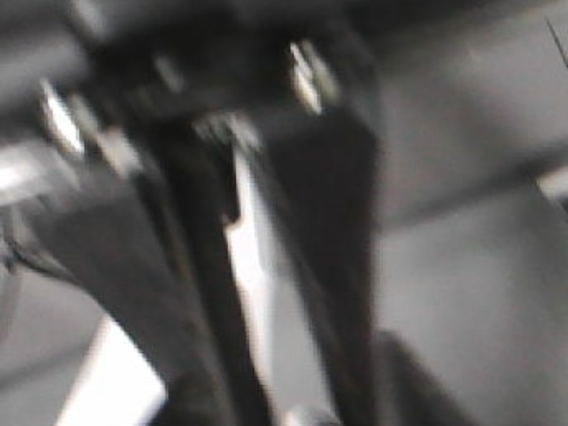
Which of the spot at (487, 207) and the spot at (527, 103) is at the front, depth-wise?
The spot at (527, 103).
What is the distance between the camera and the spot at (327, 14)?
About 13.6 cm.
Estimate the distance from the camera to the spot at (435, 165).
About 124.4 cm.
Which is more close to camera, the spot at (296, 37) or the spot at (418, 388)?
The spot at (418, 388).
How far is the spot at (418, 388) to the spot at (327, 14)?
About 6.5 cm.
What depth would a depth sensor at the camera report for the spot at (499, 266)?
About 124.7 cm.
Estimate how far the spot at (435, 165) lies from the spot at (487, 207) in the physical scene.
About 13.0 cm.
